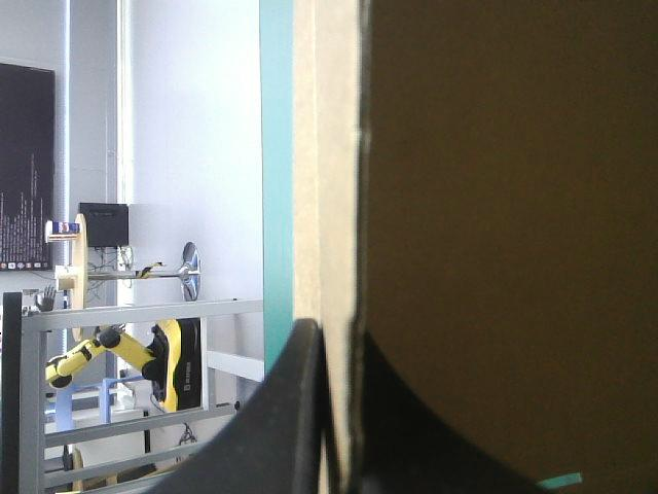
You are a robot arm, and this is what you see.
The spot at pixel (68, 138): more than 10 metres from the lens or not? Answer: no
Can you estimate how far the spot at pixel (33, 463) is from the spot at pixel (219, 80)? Use m. Answer: About 2.33 metres apart.
Give me the direct distance from the spot at pixel (197, 267) to the spot at pixel (441, 465). Use m. Answer: My estimate is 3.36 metres.
From the camera, how far is the spot at pixel (197, 267)? Use m. Answer: Depth: 3.31 metres.
What distance is the spot at pixel (33, 463) from the camera at? Use m. Answer: Depth: 1.27 metres.
Which is the closer of the two, the spot at pixel (219, 80) or the spot at pixel (441, 465)? Answer: The spot at pixel (441, 465) is closer.
